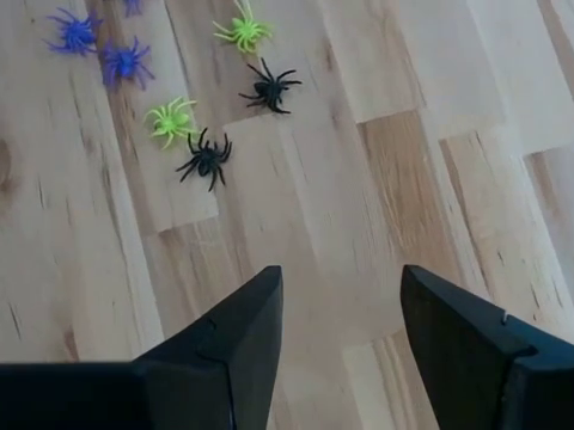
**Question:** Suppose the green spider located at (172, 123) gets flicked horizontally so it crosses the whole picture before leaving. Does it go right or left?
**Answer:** right

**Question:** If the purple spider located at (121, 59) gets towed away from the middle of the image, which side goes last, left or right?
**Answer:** right

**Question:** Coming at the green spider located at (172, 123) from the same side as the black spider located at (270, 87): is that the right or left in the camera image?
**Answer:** right

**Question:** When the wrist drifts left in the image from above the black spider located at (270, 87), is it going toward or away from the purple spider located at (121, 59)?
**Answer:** toward

